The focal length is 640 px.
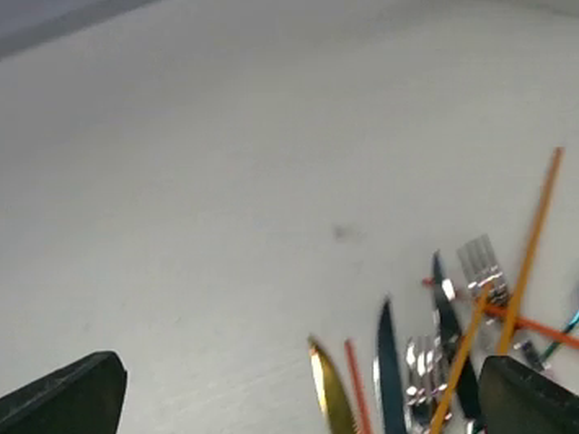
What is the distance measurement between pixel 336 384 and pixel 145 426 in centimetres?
13.2

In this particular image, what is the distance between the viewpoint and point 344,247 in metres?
0.461

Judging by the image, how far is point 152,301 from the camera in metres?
0.458

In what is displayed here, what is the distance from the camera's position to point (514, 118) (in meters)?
0.491

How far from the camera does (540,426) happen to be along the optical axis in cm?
10.3

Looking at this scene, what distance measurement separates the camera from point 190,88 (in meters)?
0.529

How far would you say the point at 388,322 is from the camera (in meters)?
0.433

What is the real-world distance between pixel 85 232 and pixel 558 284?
0.345m

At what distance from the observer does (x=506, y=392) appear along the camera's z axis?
0.407ft

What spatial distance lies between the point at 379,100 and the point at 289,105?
7.0 cm

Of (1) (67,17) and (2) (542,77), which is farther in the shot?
(1) (67,17)

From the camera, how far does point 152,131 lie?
51.7 centimetres

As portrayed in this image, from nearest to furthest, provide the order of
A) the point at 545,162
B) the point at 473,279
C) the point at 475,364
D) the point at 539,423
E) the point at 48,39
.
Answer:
1. the point at 539,423
2. the point at 475,364
3. the point at 473,279
4. the point at 545,162
5. the point at 48,39

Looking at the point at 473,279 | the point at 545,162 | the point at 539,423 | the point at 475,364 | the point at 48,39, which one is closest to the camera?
the point at 539,423

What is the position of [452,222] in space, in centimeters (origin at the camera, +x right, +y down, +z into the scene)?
(11.9, 0.4, 46.0)

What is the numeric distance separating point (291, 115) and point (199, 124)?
7.2 centimetres

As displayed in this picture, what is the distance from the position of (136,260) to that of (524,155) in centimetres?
29.8

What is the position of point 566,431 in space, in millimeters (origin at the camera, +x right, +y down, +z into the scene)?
(42, 33, 92)

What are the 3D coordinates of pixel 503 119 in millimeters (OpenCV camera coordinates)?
(164, -74, 491)

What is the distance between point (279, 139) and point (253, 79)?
0.196ft

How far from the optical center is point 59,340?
0.453 m

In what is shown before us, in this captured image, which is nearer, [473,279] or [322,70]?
[473,279]

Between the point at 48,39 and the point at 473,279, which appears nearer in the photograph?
the point at 473,279
